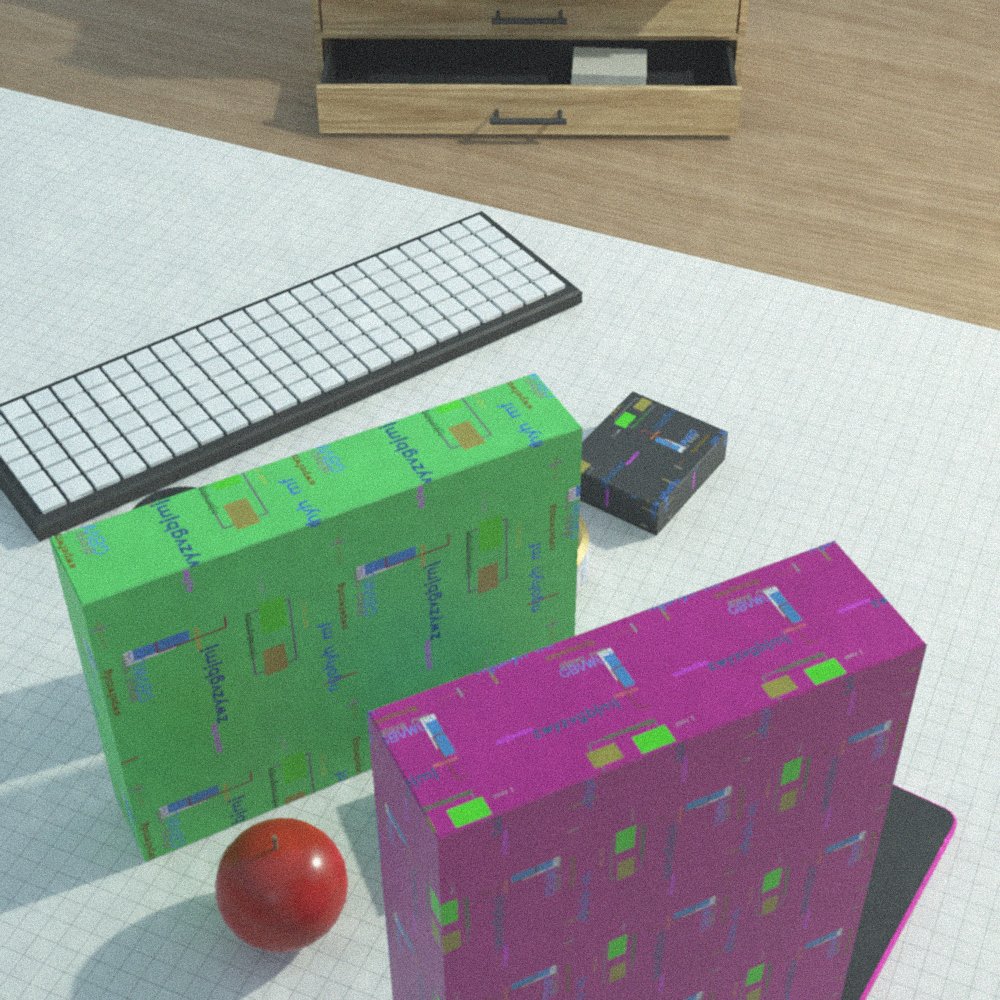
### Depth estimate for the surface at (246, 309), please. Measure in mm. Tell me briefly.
It's roughly 1259 mm from the lens.

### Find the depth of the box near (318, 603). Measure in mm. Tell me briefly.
The depth is 869 mm.

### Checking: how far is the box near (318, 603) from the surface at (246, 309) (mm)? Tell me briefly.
444 mm

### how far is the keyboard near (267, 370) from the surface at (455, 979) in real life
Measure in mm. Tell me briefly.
Around 653 mm, point to point.

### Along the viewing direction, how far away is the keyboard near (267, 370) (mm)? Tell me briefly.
That's 1208 mm.

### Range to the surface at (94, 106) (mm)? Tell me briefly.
That's 2893 mm.

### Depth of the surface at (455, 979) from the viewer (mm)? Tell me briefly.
Somewhere near 629 mm.

